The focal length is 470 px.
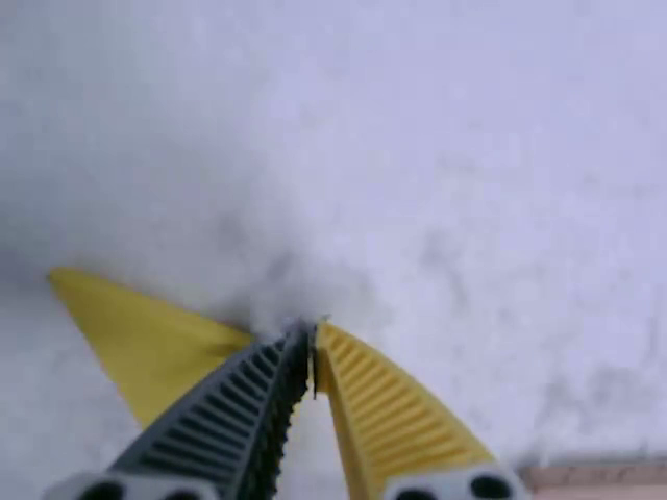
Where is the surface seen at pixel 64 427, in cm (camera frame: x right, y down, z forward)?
(-8.2, 5.8, 15.0)

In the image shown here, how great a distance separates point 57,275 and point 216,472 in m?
0.076

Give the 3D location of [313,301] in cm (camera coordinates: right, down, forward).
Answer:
(-0.3, 1.6, 13.3)

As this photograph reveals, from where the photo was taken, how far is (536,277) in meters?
0.127

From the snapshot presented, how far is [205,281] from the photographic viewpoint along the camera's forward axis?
13.2cm

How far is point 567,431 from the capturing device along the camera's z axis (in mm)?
148

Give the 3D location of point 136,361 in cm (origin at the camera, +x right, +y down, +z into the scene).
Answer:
(-5.0, 3.2, 12.9)

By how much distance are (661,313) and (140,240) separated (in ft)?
0.470

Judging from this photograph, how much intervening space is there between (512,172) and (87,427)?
146 millimetres

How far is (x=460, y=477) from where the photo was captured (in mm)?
76

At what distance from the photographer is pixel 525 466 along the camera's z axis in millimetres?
153

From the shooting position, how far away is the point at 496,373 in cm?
14.0

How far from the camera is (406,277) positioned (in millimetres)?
129

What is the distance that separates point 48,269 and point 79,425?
0.176ft

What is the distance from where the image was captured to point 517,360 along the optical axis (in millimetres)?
138

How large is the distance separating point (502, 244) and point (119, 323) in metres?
0.103

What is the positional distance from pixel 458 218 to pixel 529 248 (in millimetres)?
21

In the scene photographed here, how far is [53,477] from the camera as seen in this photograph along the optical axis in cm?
15.9
